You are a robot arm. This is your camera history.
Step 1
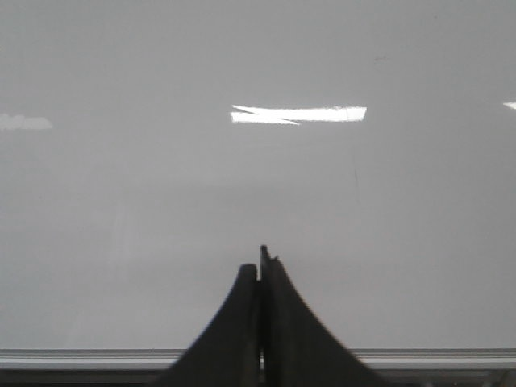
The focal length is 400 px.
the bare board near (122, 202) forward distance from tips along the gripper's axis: 21.8 cm
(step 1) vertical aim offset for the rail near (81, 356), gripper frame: down 19.8 cm
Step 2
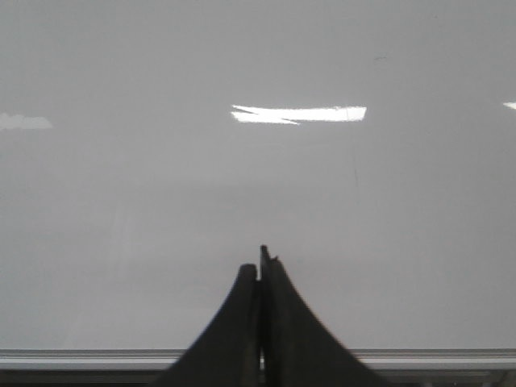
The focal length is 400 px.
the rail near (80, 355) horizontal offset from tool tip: left 16.1 cm
